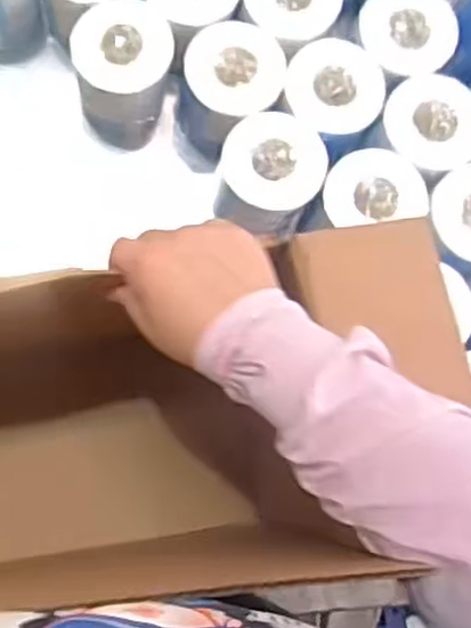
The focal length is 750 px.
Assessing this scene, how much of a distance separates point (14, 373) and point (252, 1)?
0.446m

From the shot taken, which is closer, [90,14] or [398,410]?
[398,410]

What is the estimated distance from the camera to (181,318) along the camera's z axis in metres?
0.427

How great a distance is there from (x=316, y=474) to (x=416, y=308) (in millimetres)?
143

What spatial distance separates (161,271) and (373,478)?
15.7cm

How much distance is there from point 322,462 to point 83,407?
40.2 centimetres

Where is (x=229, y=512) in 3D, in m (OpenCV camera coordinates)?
(-0.007, 0.192, 0.738)

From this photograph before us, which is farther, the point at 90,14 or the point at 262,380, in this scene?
the point at 90,14

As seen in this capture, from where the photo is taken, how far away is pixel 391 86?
757 mm

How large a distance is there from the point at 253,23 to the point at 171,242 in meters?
0.395

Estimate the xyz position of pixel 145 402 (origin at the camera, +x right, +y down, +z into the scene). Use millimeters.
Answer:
(-91, 89, 746)

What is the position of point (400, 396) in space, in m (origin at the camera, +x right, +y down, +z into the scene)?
(0.083, 0.041, 0.398)

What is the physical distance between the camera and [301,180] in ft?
2.388

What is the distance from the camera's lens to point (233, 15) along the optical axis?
748mm

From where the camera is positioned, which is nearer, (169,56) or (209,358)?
(209,358)

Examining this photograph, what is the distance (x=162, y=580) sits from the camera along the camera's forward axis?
736 mm

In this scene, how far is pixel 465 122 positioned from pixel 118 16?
356mm

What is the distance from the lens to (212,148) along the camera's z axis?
0.785 metres

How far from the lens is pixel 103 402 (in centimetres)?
74.7

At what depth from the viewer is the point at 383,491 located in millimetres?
379

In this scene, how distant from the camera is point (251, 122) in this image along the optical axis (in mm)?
722
